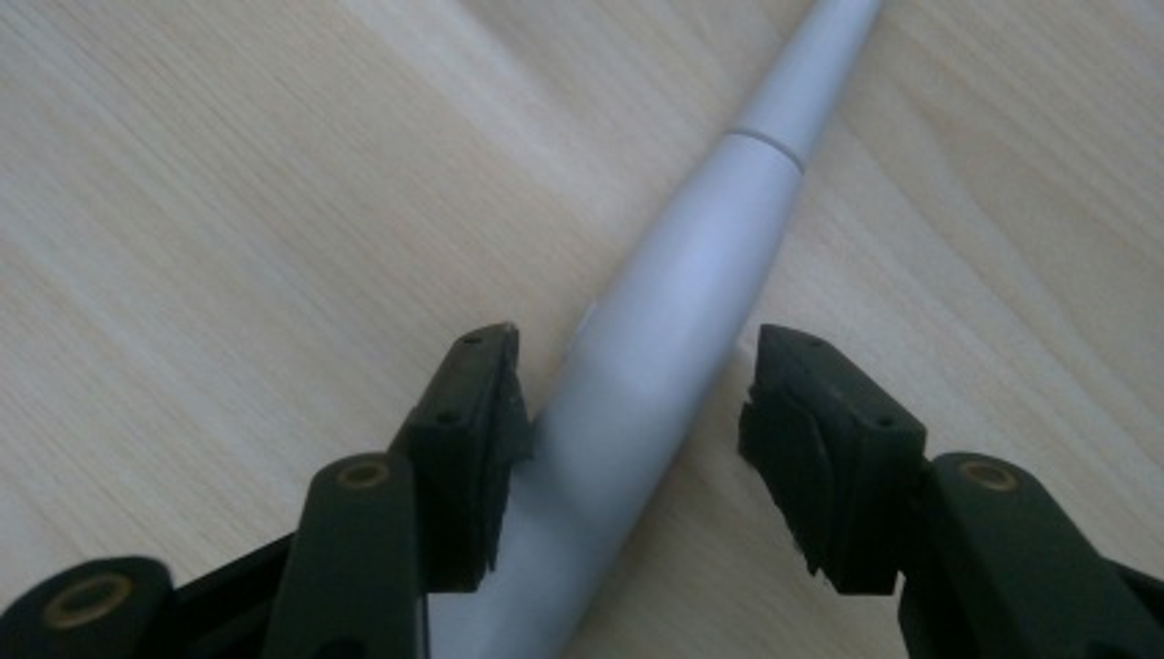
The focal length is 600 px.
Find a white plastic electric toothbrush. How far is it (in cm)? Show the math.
Pixel: (665, 322)
Opposite edges: (603, 298), (723, 364)
Span in the image = √((723 − 603)² + (364 − 298)²) = 137 px
Actual span ≈ 2.6 cm
Depth = focal length × actual span ÷ span in the image = 600 × 2.6 ÷ 137 = 11.4 cm
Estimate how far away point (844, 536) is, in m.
0.07
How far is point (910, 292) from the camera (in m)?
0.12
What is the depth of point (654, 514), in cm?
12.3
